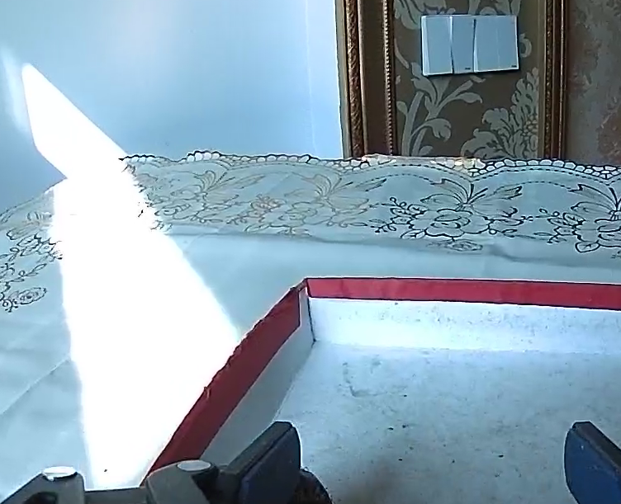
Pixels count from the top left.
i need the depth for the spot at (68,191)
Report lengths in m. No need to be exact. 0.63
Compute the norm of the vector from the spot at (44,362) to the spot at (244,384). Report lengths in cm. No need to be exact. 14
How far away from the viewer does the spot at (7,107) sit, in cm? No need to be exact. 74
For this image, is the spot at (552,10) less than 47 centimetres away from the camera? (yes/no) no
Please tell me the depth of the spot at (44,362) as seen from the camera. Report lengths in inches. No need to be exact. 12
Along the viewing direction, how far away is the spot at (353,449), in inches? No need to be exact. 9
